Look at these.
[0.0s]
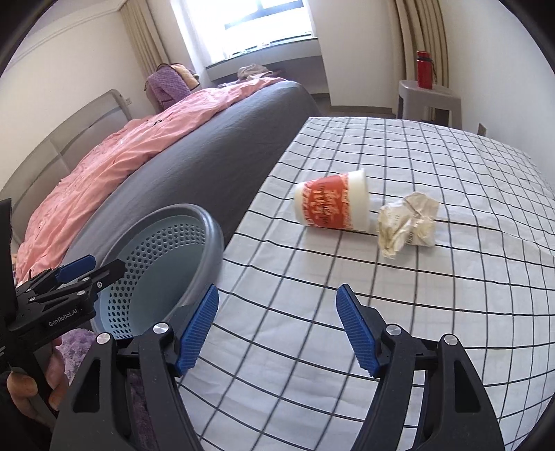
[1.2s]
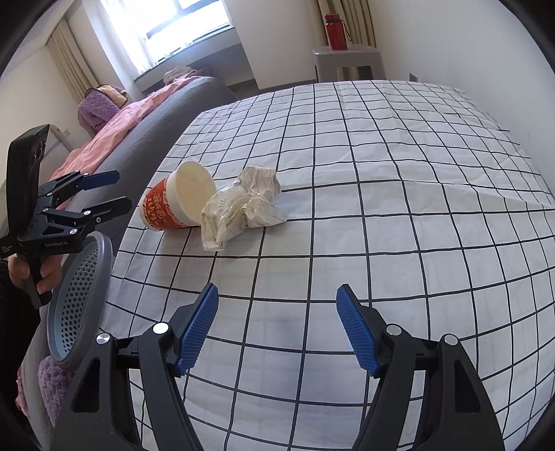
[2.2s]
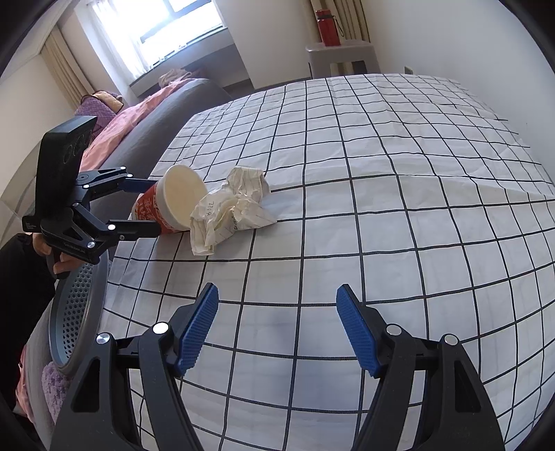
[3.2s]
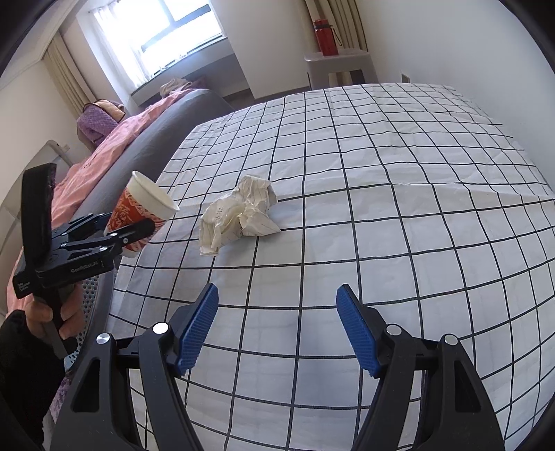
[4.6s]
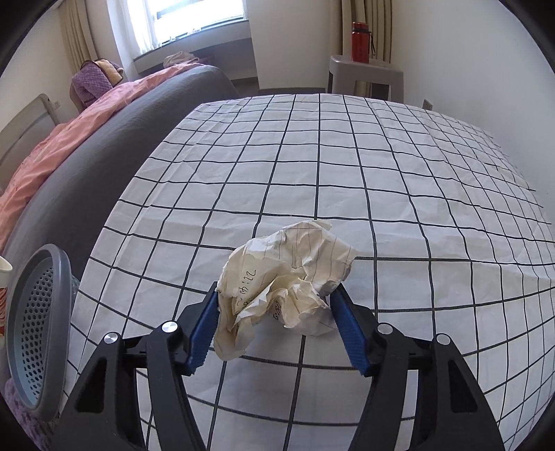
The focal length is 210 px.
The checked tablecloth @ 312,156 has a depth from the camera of 227 mm.
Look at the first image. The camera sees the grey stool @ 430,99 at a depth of 580 mm.
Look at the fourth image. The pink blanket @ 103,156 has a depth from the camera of 544 mm.
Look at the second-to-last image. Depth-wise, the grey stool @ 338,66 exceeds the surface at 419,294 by 500 mm.
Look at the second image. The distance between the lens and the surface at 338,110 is 308 mm.
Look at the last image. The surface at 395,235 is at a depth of 151 mm.
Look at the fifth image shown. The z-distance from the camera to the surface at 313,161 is 221 mm.
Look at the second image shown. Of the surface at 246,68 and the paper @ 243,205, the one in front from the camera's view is the paper @ 243,205.
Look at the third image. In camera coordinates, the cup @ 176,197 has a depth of 190 mm.
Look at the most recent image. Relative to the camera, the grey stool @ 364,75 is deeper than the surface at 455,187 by 393 mm.
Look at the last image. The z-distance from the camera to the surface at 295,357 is 114 mm.
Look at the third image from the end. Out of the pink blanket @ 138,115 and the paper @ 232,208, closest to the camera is the paper.
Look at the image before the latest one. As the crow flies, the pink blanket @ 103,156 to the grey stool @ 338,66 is 959 mm.
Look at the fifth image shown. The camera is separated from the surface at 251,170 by 223 mm.
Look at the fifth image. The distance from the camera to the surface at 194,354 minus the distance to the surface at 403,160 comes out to -147 mm.
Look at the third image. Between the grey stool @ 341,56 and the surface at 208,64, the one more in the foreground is the grey stool @ 341,56.
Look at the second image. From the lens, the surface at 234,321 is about 161 mm away.
